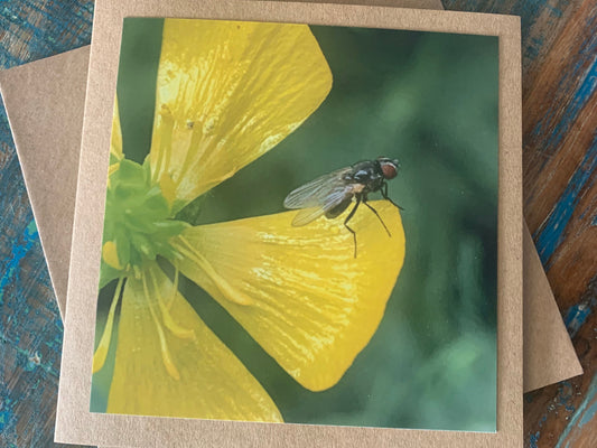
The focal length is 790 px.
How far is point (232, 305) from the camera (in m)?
0.243
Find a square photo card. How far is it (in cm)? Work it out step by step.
Position in the image: (299, 226)
Opposite edges: (286, 25), (316, 421)
Size in pixels = sqrt((316 - 286)^2 + (421 - 25)^2) = 397 px
Physical size: about 12.3 cm
Depth = focal length * physical size / size in pixels = 790 * 12.3 / 397 = 24.5 cm
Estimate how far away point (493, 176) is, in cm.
24.8
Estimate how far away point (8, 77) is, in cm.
26.4
